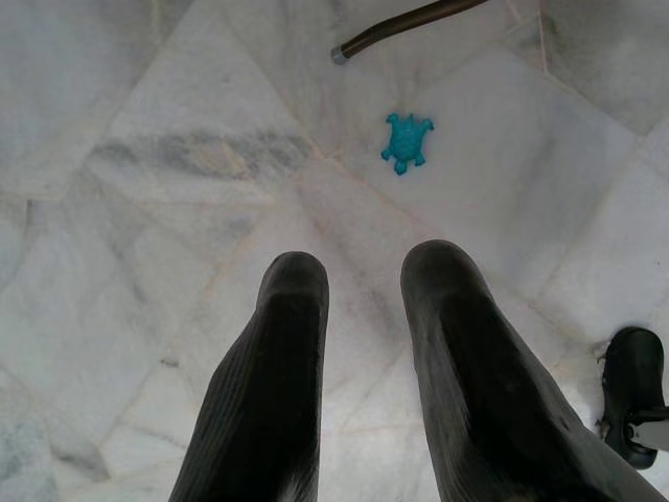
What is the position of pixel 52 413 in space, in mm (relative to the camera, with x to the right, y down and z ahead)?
(-516, 294, 759)

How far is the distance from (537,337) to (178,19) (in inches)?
31.37

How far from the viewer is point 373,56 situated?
2.235 feet

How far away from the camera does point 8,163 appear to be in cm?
78.8

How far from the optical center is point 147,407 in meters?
0.73

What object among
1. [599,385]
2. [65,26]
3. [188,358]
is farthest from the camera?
[65,26]

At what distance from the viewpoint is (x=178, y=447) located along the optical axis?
72.5cm

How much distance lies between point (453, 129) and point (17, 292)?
82.2cm

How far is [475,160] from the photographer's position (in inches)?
25.78

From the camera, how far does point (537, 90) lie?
64.7 centimetres

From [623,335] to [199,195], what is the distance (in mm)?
697

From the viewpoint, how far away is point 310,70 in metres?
0.70

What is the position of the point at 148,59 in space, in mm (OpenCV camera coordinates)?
(-336, -339, 746)

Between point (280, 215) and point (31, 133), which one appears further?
point (31, 133)

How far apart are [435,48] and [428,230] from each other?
28.9 cm

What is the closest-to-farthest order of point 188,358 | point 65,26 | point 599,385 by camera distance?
point 599,385 < point 188,358 < point 65,26

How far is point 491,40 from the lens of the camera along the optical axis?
65.8 centimetres

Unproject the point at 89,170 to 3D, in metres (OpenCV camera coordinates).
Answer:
(-0.448, -0.143, 0.757)

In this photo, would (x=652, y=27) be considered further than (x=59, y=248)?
No

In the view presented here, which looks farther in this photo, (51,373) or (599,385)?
(51,373)

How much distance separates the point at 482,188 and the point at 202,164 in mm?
461

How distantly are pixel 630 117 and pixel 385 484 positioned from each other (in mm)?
675

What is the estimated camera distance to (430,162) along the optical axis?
663mm
